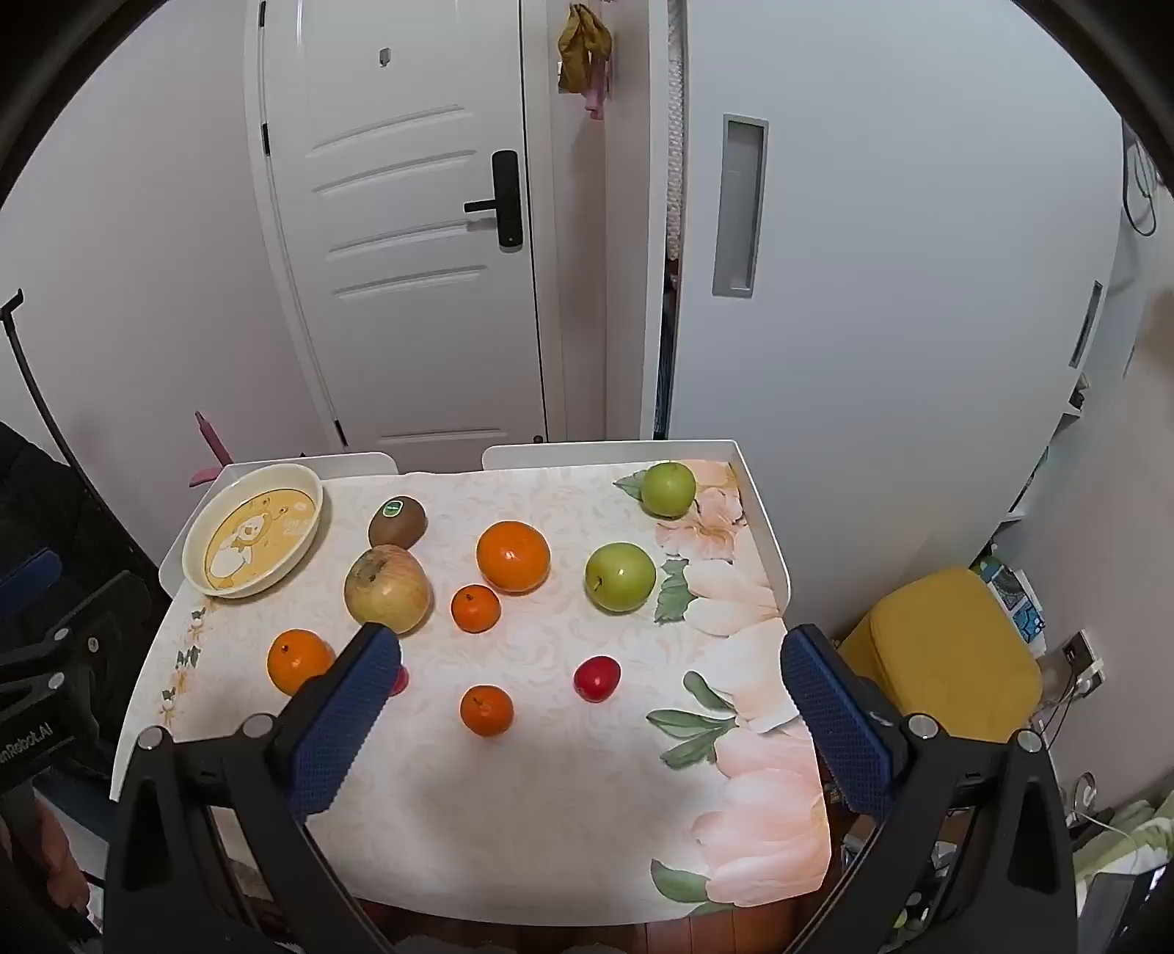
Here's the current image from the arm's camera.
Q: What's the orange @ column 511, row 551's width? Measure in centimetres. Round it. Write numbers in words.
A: Six centimetres
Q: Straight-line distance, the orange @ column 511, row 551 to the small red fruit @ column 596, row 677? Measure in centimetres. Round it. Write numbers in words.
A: Twelve centimetres
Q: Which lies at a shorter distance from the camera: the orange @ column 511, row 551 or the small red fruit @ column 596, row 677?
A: The small red fruit
